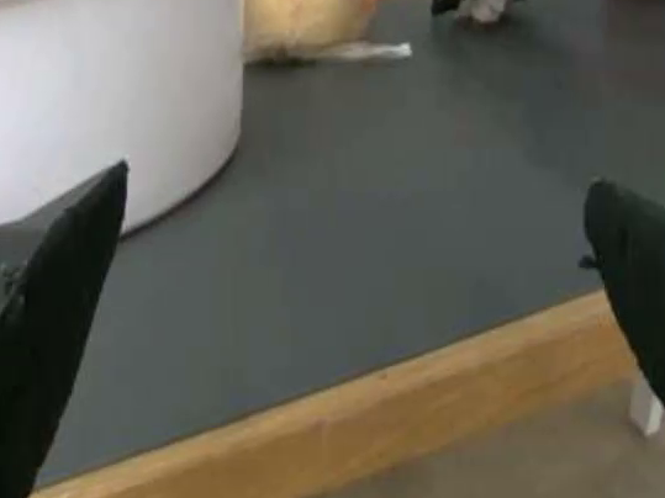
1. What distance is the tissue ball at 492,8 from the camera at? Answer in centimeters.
43.7
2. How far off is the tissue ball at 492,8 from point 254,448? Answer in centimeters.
33.8
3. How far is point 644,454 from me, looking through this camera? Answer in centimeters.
125.6
